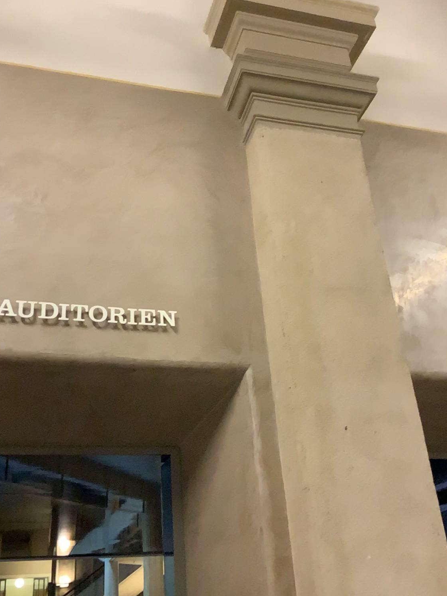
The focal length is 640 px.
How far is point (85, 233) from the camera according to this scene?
8.83 ft

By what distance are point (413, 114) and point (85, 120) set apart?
1.88m

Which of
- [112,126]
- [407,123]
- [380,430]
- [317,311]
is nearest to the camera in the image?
[380,430]

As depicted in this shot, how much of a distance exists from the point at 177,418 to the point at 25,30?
2.04 meters

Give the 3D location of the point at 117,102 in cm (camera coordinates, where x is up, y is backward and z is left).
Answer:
(95, -310, 51)

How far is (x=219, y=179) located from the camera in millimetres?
3044

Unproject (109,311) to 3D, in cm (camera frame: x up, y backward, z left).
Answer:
(-5, -255, 46)

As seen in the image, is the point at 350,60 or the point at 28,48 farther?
the point at 350,60

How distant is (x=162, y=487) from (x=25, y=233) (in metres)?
1.31

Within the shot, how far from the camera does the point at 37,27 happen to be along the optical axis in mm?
3168

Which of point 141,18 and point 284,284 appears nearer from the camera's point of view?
point 284,284

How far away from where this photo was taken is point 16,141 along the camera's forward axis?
2.80 meters

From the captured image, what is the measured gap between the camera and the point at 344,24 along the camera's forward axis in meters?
3.41

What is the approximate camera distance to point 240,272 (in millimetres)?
2824

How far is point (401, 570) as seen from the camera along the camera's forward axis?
2.20 meters

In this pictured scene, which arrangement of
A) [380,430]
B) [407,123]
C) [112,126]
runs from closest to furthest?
[380,430], [112,126], [407,123]

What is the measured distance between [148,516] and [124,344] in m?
0.92

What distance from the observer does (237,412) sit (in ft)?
8.59

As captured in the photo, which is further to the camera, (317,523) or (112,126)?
(112,126)

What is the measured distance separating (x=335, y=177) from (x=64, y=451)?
1.79 meters

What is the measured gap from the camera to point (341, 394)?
2.47 meters

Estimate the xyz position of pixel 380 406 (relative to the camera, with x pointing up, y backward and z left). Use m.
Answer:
(-0.42, -2.49, -0.61)

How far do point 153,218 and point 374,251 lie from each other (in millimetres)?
1006
